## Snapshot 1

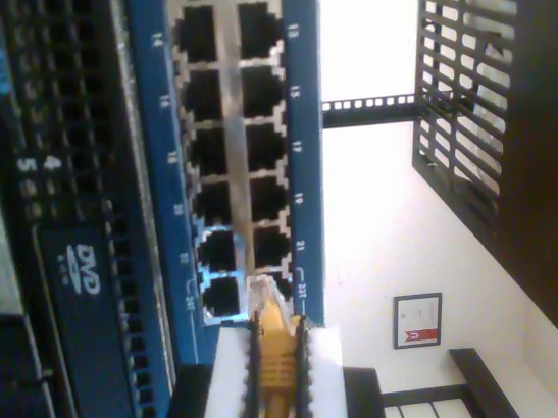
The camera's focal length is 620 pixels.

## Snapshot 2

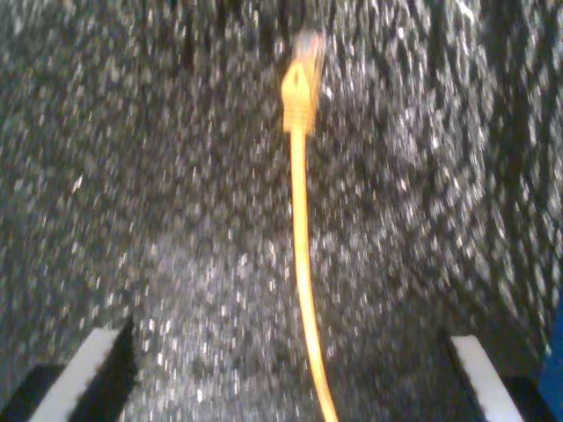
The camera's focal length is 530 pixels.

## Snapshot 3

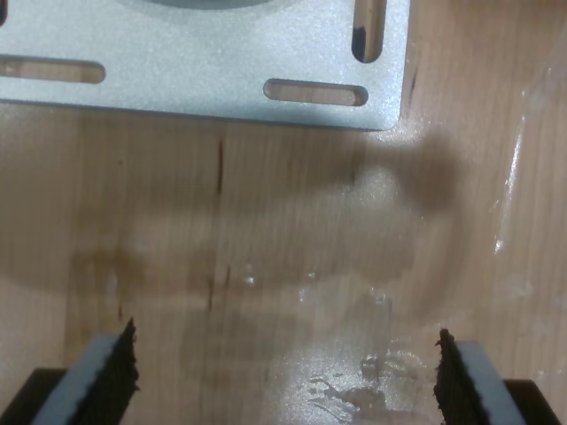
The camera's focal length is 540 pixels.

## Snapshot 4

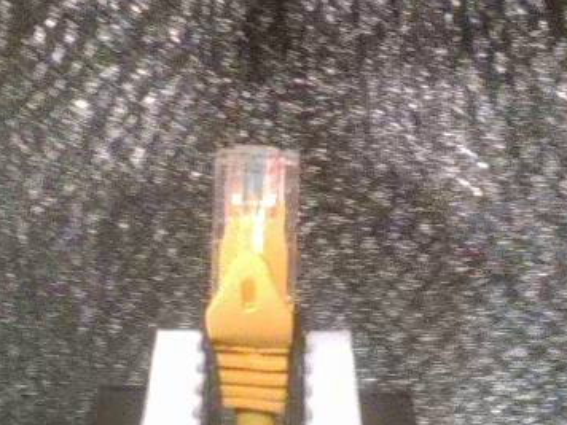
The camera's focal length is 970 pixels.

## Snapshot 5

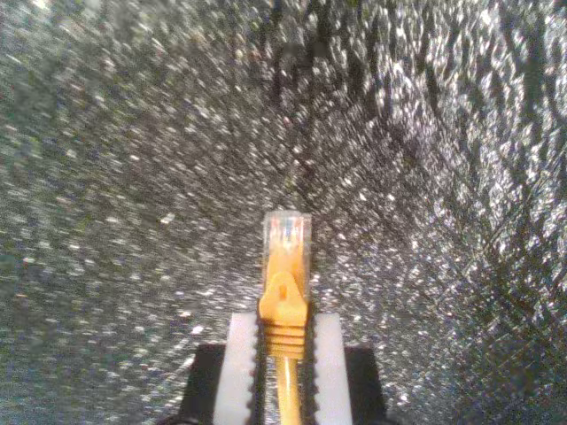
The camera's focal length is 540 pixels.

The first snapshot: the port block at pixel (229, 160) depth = 0.156 m
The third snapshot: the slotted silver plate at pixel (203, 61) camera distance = 0.151 m
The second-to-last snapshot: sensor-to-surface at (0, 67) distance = 0.351 m
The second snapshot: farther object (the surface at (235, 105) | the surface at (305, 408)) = The surface at (305, 408)
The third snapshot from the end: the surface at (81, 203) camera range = 0.157 m
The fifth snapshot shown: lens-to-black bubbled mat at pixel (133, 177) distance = 0.226 m
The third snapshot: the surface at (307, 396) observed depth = 0.172 m
